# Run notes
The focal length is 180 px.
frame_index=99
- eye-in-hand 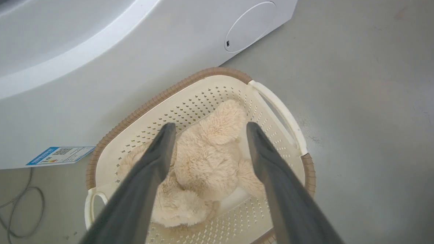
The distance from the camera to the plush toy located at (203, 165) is 28.3 centimetres.
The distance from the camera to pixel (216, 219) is 33.0 centimetres.
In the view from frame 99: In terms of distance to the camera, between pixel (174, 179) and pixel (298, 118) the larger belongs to pixel (298, 118).
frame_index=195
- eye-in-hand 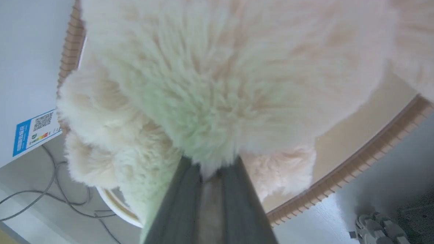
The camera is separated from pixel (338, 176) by 13.2 centimetres.
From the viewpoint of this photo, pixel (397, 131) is 11.1 centimetres away.
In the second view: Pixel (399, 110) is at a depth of 11.5 centimetres.
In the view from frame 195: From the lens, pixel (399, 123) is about 11.2 centimetres away.
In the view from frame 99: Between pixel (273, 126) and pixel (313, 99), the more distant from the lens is pixel (313, 99).
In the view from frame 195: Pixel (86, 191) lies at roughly 47.6 centimetres from the camera.
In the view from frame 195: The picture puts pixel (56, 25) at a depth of 18.7 centimetres.
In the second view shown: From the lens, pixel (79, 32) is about 14.6 centimetres away.
